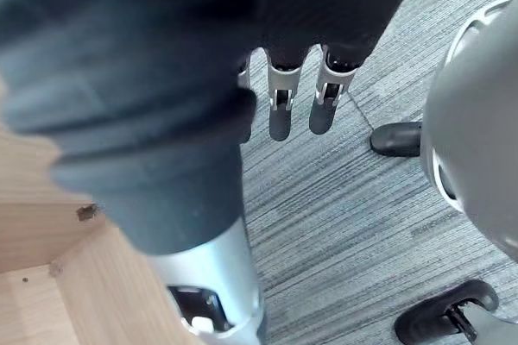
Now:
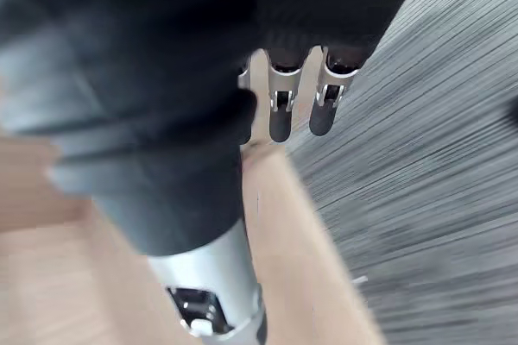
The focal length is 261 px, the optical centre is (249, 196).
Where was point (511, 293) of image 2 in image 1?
[338, 329]
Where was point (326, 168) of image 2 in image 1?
hidden
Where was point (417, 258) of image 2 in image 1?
[268, 304]
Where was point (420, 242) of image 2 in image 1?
[270, 289]
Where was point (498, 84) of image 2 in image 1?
[312, 156]
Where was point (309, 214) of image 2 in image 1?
hidden
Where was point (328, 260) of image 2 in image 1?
hidden
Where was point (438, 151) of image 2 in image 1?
[276, 207]
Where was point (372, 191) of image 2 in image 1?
hidden
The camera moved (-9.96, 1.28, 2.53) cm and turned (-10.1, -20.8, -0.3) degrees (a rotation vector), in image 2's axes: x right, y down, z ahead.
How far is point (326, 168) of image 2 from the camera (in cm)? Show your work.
Same point in image 1: hidden, so can't triangulate
Depth ~ 68.7 cm
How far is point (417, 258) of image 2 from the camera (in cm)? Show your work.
Same point in image 1: (268, 304)
Lens distortion: small
Corrected for the turn = (268, 304) rotated by (10.1, 20.8, 0.3) degrees = (366, 261)
Parallax in x = 366 - 417 = -51 px
Pixels from centre = 366 - 249 = 117 px
Depth = (focal length * move right - pixels from centre * move ahead) / parallax = (261 * (-9.96) - 117 * 2.53) / (-51) = (-2599.56 - 296.01) / (-51) = -2895.57 / (-51) = 56.8 cm
